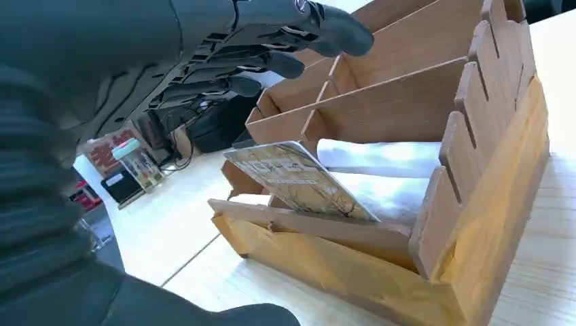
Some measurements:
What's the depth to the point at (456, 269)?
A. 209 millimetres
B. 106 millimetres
B
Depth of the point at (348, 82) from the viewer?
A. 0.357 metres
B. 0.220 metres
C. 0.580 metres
B
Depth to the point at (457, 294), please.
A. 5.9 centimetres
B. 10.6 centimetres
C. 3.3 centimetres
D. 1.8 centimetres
B
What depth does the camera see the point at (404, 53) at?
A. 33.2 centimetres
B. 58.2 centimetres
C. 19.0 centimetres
C
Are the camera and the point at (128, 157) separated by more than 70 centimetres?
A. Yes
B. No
A
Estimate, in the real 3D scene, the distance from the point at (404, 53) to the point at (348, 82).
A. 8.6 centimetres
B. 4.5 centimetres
B
